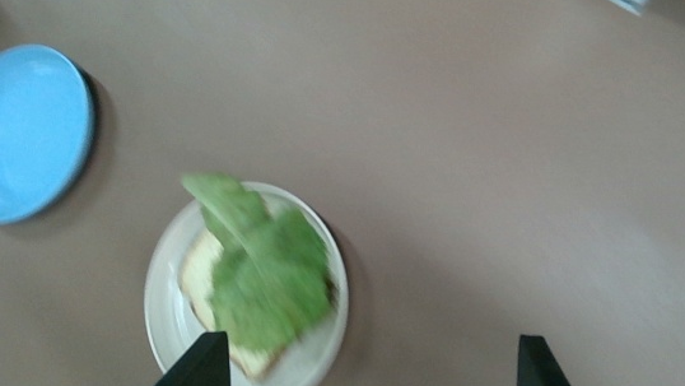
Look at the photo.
does the gripper's pointing line pass within 0.051 metres of the lettuce leaf located at [270, 296]
Yes or no? no
What's the distance to the bread slice located at [205, 251] from the camera position (m)? Number only. 0.455
After a 0.3 metres push forward along its pointing axis, is the end effector still shy of the lettuce leaf located at [270, 296]? Yes or no? no
Sideways adjustment for the bread slice located at [205, 251] (m)? 0.176 to the left
